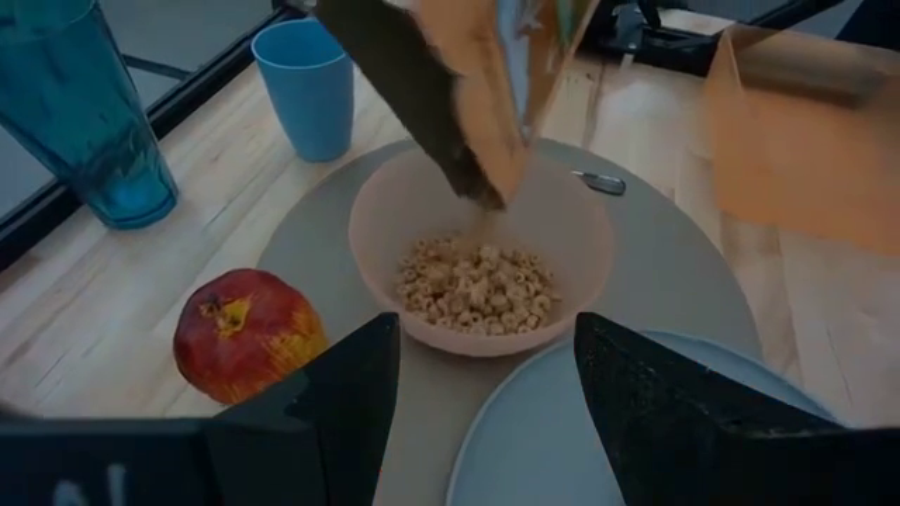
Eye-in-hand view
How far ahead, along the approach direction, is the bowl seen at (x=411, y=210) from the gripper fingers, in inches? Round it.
10
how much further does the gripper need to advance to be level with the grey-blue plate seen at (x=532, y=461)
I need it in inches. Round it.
5
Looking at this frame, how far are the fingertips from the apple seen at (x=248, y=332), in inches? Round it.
6
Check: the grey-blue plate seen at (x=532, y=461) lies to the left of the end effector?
No.
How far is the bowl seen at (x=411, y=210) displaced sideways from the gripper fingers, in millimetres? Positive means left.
43
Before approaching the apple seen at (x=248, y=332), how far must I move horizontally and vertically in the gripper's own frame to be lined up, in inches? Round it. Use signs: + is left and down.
4, 2
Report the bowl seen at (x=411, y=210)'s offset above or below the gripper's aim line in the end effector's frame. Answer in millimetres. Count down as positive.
30
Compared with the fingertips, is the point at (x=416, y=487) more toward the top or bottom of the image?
Bottom.
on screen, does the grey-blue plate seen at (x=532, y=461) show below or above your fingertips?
Below.
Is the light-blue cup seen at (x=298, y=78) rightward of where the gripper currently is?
No.
